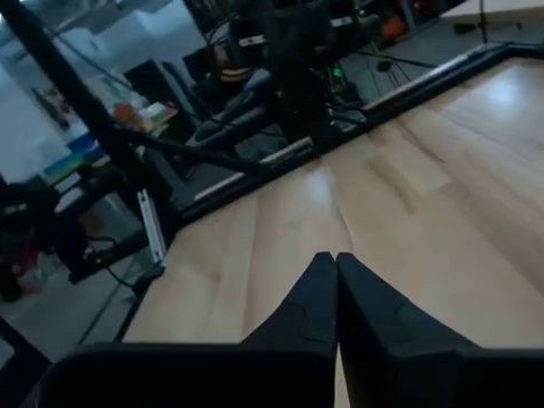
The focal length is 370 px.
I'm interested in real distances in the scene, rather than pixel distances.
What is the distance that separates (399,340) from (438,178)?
416 millimetres

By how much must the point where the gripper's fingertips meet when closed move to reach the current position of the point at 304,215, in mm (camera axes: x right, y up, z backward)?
(30, 2, -428)

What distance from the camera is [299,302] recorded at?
74 millimetres

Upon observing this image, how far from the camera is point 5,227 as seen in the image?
72.4cm

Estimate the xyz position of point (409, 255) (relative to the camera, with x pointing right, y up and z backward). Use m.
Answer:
(0.132, -0.049, -0.345)

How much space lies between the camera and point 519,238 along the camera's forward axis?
0.290m

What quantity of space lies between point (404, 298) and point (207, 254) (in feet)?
1.800

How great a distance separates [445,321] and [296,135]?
1.668ft

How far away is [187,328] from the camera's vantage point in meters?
0.448

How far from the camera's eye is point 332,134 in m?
0.700

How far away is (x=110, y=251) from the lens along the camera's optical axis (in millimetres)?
842

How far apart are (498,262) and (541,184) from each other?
0.355 ft

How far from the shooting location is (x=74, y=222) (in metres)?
0.833

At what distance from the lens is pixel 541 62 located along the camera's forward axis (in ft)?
1.779

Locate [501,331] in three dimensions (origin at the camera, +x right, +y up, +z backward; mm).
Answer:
(153, -85, -234)

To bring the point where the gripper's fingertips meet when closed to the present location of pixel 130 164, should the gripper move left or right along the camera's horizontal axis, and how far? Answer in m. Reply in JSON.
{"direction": "left", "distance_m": 0.289}

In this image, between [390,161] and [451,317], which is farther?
[390,161]

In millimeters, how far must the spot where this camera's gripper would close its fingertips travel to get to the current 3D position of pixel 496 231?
271

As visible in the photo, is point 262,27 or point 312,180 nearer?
point 262,27

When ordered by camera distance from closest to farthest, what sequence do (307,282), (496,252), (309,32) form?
(307,282) < (496,252) < (309,32)

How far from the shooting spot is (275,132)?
3.655ft

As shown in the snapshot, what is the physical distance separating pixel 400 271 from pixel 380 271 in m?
0.021

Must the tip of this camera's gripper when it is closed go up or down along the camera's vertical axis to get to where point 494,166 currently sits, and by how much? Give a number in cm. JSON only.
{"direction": "up", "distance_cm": 6.1}

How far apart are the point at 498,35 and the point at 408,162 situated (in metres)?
0.583

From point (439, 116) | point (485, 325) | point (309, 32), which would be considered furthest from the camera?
point (439, 116)

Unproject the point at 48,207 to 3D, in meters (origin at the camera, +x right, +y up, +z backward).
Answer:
(-0.466, -0.008, -0.799)

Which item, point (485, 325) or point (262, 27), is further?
point (262, 27)
